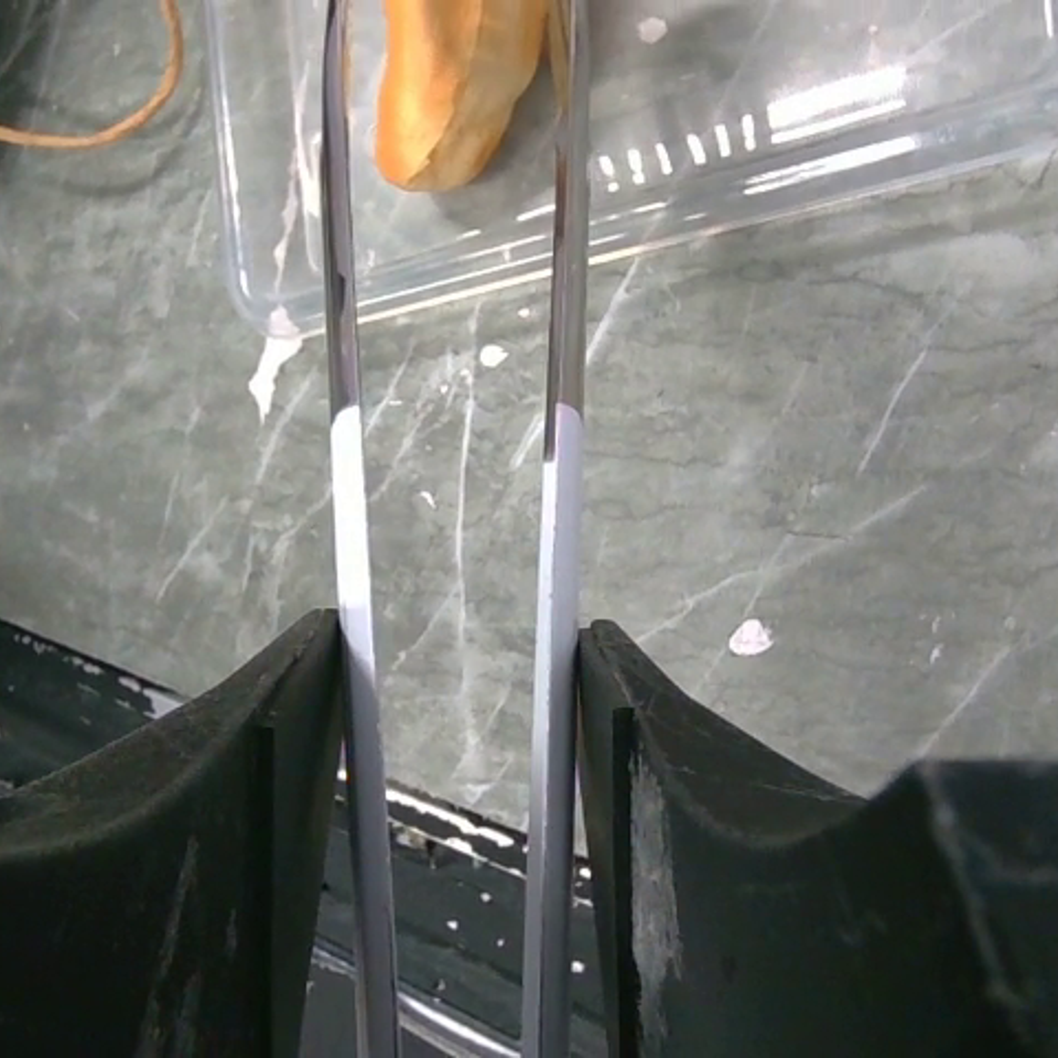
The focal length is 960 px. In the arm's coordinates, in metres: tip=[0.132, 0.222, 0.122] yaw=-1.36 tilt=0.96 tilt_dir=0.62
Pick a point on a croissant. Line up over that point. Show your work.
Croissant: pixel (441, 91)
Spot straight below the gripper: (702, 589)
Offset right in the picture: about -0.054 m
Offset up in the picture: about 0.125 m
Picture right, in the arm's axes = (cos(yaw), sin(yaw)) = (cos(-1.36), sin(-1.36)) = (0.209, -0.978)
Picture up, in the arm's axes = (-sin(yaw), cos(yaw)) = (0.978, 0.209)
Move = offset right * picture right + offset up * picture up = -0.054 * (0.209, -0.978) + 0.125 * (0.978, 0.209) = (0.111, 0.079) m
Target = tip + move = (0.132, 0.222) + (0.111, 0.079) = (0.243, 0.301) m
Length of the move = sqrt(0.111^2 + 0.079^2) = 0.136 m
Lined up before the move (within 0.02 m)? 0.136 >= 0.02, so no
